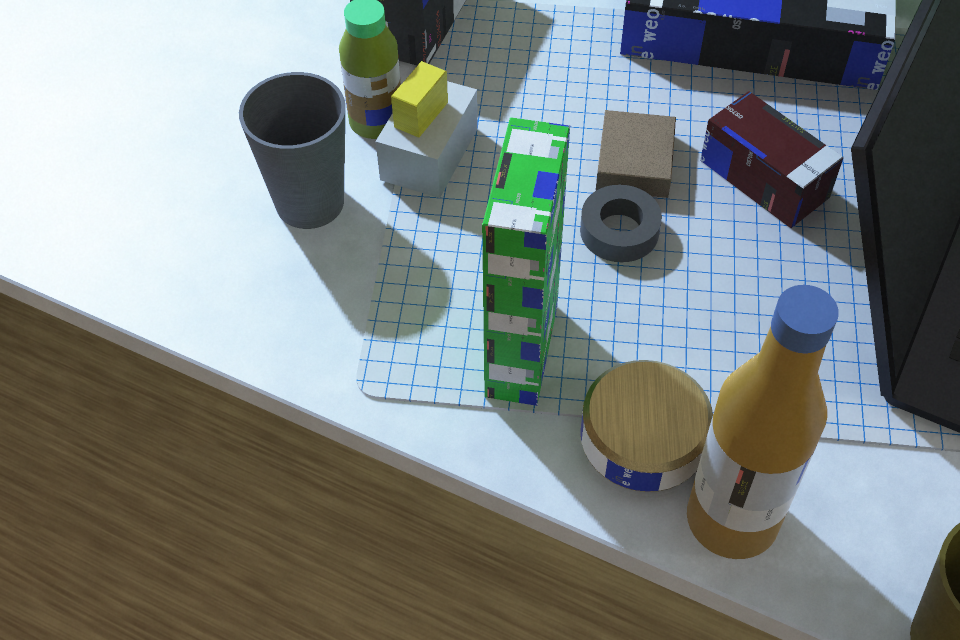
Prompt: Depth estimate for the bottle at [764, 431], please. Use centimetres. Format: JSON
Response: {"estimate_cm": 65.5}

Prompt: Depth estimate for the block at [420, 99], please. Use centimetres. Format: JSON
Response: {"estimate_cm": 89.9}

Prompt: Depth estimate for pixel [413, 495], please. Use centimetres. Format: JSON
Response: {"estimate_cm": 147.5}

Prompt: Depth estimate for the box at [523, 258], please. Use centimetres. Format: JSON
Response: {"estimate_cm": 70.7}

Prompt: Depth estimate for pixel [742, 373], please. Use centimetres. Format: JSON
Response: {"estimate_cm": 66.2}

Prompt: Depth estimate for pixel [441, 551], please. Use centimetres. Format: JSON
Response: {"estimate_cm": 143.2}

Prompt: Given pixel [851, 219] and pixel [822, 400], return the one closer to the camera. Format: JSON
Response: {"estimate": "pixel [822, 400]"}

Prompt: Camera-to-pixel [58, 1] range? Use centimetres. Format: JSON
Response: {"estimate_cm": 108.7}

